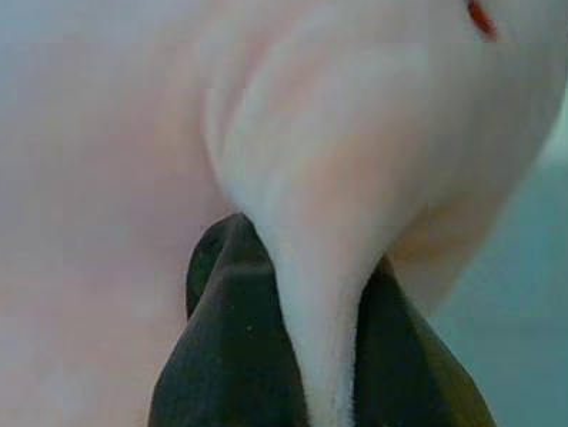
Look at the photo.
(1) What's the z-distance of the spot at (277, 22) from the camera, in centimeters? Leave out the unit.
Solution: 9.9
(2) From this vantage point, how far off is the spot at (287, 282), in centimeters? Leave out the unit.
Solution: 6.5
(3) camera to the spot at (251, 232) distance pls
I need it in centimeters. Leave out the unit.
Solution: 7.1
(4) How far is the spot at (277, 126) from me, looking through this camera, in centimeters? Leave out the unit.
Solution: 7.9
